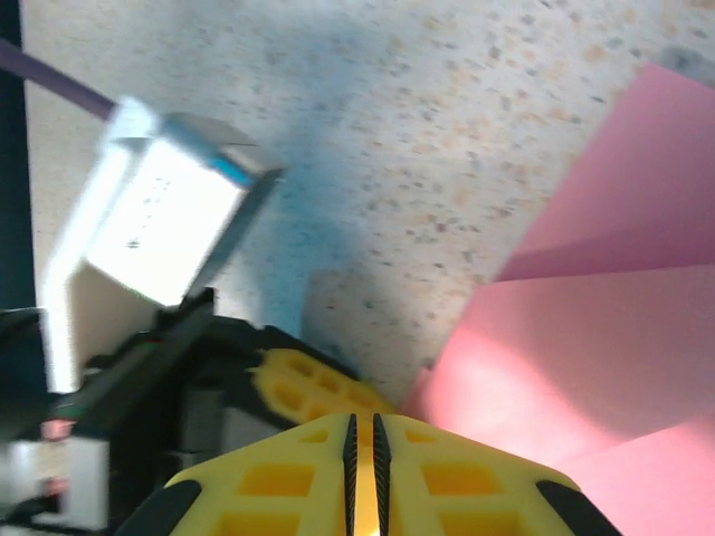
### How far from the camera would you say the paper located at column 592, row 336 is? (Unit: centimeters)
Estimated at 10.8 centimeters.

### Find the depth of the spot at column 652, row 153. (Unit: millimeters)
That's 96 millimeters.

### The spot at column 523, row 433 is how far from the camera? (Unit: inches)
That's 4.8 inches.

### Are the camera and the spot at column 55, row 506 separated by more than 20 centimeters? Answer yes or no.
No

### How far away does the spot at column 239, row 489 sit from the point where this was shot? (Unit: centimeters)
It's 6.5 centimeters away.

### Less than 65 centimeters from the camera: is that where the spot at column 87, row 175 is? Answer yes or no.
Yes

